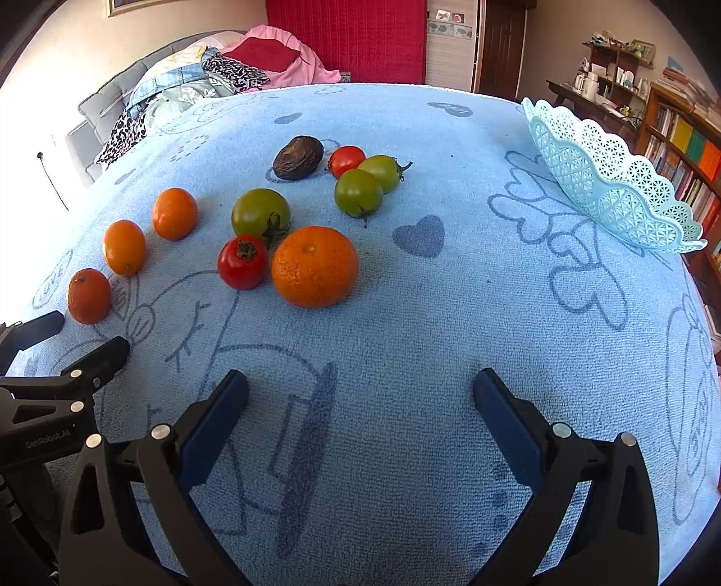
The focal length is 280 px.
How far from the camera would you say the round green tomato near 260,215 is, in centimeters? Estimated at 14 cm.
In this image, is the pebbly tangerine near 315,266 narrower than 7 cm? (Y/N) Y.
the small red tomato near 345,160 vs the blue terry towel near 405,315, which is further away The small red tomato is the more distant one.
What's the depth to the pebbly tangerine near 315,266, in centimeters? Around 11 cm.
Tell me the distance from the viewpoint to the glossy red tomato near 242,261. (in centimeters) Estimated at 12 cm.
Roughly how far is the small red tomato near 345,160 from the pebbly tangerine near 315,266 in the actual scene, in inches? About 4 in apart.
